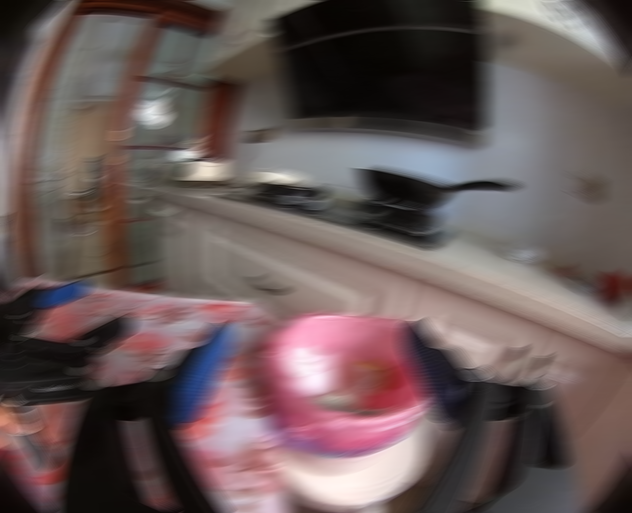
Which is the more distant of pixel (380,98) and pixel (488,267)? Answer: pixel (380,98)
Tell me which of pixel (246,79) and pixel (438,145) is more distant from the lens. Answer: pixel (246,79)
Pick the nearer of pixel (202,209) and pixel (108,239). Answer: pixel (202,209)
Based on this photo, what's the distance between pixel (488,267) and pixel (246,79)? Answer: 1844mm
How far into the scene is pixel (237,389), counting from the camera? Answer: 306mm
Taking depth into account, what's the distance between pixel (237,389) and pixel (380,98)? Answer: 1019mm
